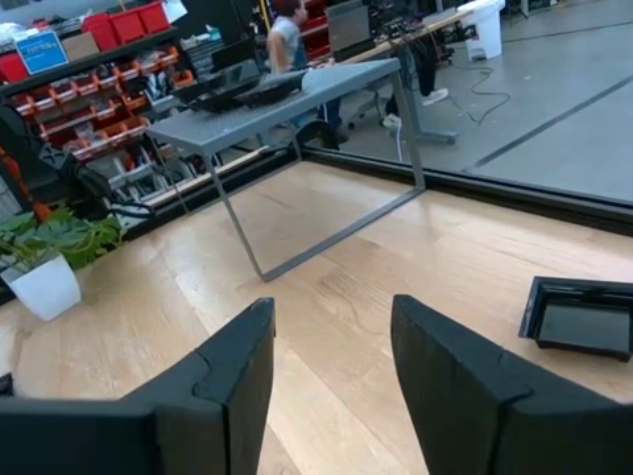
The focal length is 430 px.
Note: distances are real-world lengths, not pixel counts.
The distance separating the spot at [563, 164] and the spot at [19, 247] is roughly 228.5 cm.
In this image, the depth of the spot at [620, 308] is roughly 27.6 cm.
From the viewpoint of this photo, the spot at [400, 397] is 27.0 cm away.
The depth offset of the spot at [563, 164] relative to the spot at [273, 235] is 160.0 cm.
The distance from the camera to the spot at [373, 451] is 24.2 cm.
